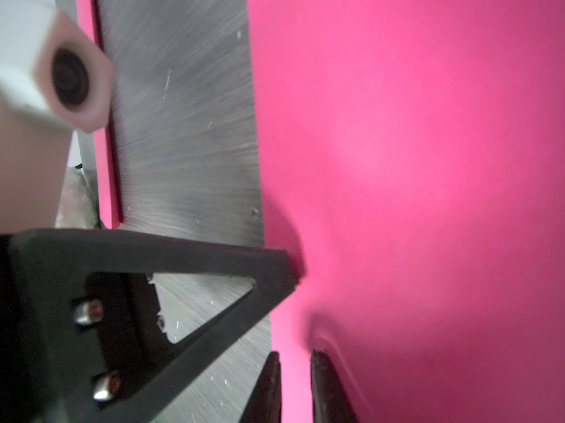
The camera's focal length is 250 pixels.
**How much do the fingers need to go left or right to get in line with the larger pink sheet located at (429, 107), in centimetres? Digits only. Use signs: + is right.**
+2.9

